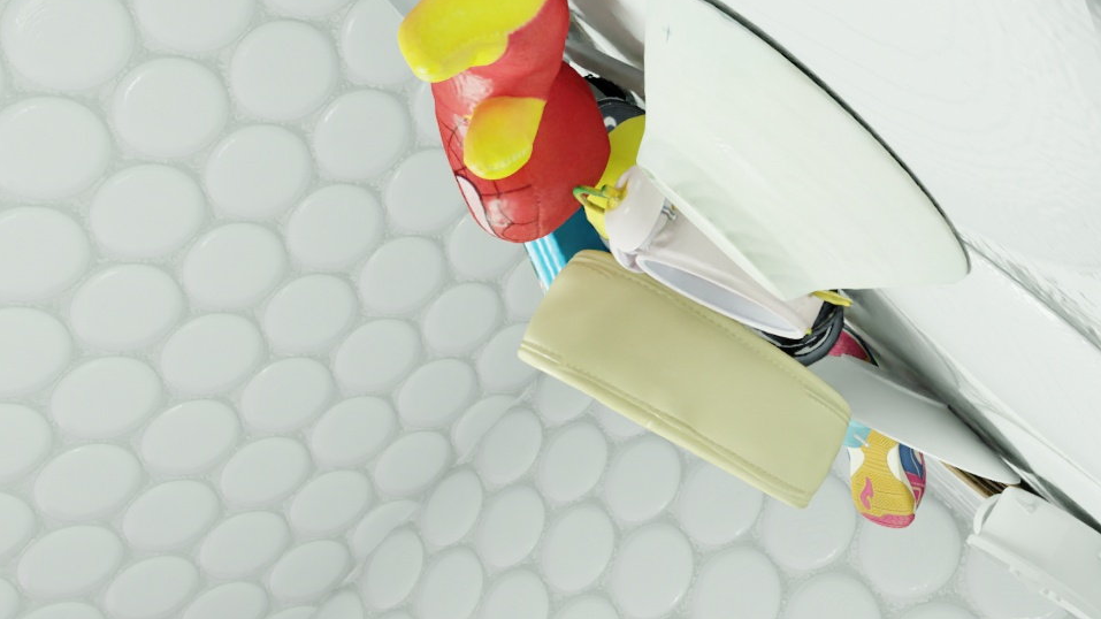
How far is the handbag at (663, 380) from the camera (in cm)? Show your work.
Opposite edges: (544, 294), (839, 453)
Actual size parallel to the image plane ≈ 22.7 cm
Size in the image = √((839 - 544)² + (453 - 294)²) = 335 px
Focal length ≈ 1060 px
Distance = focal length × actual size / size in the image = 1060 × 22.7 / 335 = 71.8 cm
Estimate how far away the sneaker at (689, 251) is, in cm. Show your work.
Opposite edges: (601, 109), (868, 353)
Actual size parallel to the image plane ≈ 24.7 cm
Size in the image = √((868 - 601)² + (353 - 109)²) = 362 px
Distance = focal length × actual size / size in the image = 1060 × 24.7 / 362 = 72.3 cm
